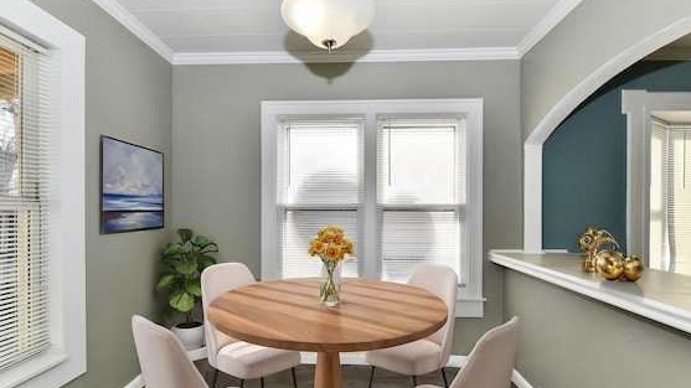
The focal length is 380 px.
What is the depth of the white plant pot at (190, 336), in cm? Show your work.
Opposite edges: (171, 330), (204, 330)
Physical size ≈ 27.1 cm
Apparent size = 204 - 171 = 33 px
Depth = focal length * physical size / apparent size = 380 * 27.1 / 33 = 312.1 cm
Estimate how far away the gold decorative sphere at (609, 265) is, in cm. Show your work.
Opposite edges: (609, 250), (609, 280)
Physical size ≈ 14.3 cm
Apparent size = 280 - 250 = 30 px
Depth = focal length * physical size / apparent size = 380 * 14.3 / 30 = 181.1 cm
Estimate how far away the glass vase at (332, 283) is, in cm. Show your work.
Opposite edges: (332, 261), (329, 306)
Physical size ≈ 21.6 cm
Apparent size = sqrt((332 - 329)^2 + (306 - 261)^2) = 45 px
Depth = focal length * physical size / apparent size = 380 * 21.6 / 45 = 182.4 cm
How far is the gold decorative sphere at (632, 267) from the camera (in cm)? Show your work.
Opposite edges: (633, 255), (633, 281)
Physical size ≈ 12.5 cm
Apparent size = 281 - 255 = 26 px
Depth = focal length * physical size / apparent size = 380 * 12.5 / 26 = 182.7 cm
